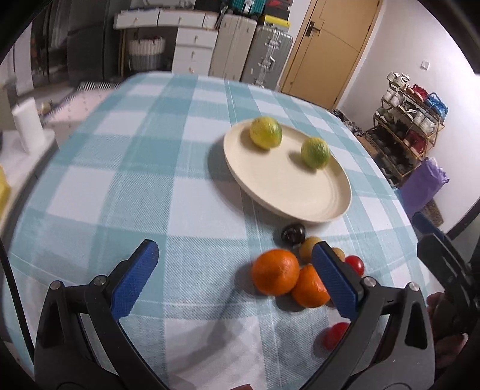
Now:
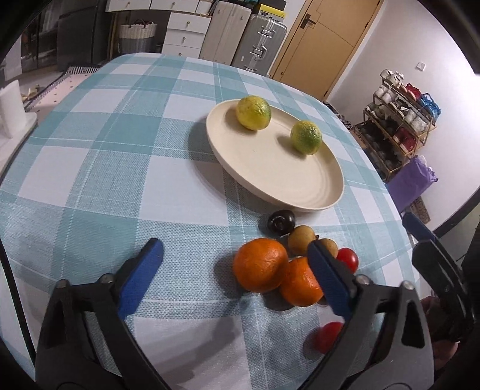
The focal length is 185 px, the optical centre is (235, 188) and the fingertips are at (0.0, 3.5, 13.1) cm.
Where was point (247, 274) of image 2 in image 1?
[263, 280]
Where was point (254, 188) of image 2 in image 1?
[268, 205]
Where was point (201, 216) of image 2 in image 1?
[222, 231]
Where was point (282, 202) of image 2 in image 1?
[293, 216]
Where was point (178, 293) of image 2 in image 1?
[204, 297]
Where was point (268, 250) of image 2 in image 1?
[281, 258]
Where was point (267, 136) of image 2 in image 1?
[279, 153]
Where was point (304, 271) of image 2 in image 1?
[312, 276]
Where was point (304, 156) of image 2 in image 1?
[314, 171]
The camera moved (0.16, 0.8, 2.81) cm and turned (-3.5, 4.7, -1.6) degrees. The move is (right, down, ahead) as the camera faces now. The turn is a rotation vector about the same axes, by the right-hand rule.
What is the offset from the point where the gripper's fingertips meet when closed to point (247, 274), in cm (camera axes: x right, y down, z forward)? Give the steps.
Same point in image 1: (263, 280)
Lens distortion: too large to triangulate
Estimated depth ~ 13.4 cm
Right of the camera ~ 1.0 cm
Down from the camera ~ 6.8 cm
From the fingertips = (right, down, depth) - fingertips = (1.0, 6.8, 13.4) - (0.0, 3.5, 13.1) = (1.0, 3.3, 0.3) cm
If I closed now, would that point be between the fingertips? no
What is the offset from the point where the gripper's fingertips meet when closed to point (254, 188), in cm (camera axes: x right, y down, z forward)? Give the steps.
Same point in image 1: (268, 205)
Lens distortion: small
Corrected for the turn = (268, 205) rotated by (3.5, -4.7, 1.6) degrees = (252, 194)
Parallax in y = 194 - 188 = 6 px, too small to triangulate
Estimated depth ~ 20.0 cm
Right of the camera = (x - centre x) * depth / focal length = (254 - 235) * 20.0 / 185 = 2.1 cm
Down from the camera = (y - centre y) * depth / focal length = (188 - 188) * 20.0 / 185 = 0.0 cm
From the fingertips = (right, down, depth) - fingertips = (2.1, 0.0, 20.0) - (0.0, 3.5, 13.1) = (2.1, -3.5, 6.9) cm
If I closed now, would that point be between the fingertips? no
